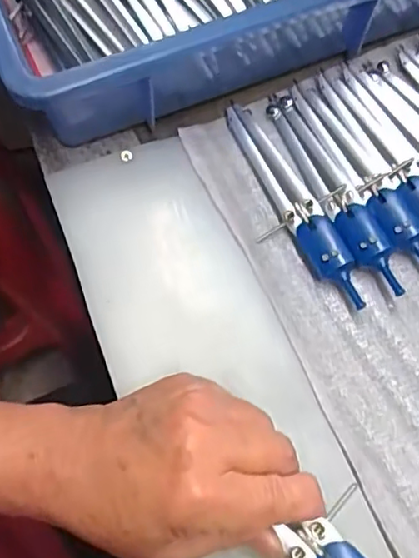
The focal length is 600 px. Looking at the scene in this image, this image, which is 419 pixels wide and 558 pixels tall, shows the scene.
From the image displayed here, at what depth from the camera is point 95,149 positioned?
373mm

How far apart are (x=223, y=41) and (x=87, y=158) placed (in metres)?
0.114

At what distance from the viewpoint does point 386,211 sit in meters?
0.341

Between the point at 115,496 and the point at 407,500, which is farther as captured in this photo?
the point at 407,500

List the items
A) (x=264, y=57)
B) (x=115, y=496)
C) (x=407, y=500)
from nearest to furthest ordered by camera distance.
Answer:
(x=115, y=496) < (x=407, y=500) < (x=264, y=57)

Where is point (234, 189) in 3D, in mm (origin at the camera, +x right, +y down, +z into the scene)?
(15, -55, 361)

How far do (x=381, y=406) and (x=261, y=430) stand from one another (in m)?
0.080

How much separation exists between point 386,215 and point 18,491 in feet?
0.760

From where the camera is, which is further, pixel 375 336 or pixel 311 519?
pixel 375 336

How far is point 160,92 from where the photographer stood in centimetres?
34.9

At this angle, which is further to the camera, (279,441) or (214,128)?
(214,128)

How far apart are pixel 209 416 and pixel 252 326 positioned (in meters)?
0.076

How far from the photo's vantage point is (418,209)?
1.120ft

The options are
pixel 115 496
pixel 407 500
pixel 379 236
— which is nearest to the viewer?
pixel 115 496

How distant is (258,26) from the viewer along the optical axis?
31.9 centimetres

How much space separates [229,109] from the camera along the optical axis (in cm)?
37.6

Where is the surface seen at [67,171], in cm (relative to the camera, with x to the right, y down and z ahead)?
(-8.5, -6.5, 35.9)

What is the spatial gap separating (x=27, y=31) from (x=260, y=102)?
0.535 ft

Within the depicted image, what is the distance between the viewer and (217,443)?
0.832 feet

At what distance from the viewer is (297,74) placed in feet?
1.289

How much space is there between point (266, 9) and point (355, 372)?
20.3 cm

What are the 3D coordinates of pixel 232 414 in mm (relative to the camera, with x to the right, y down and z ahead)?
(11, 57, 271)

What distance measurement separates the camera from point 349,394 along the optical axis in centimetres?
32.0
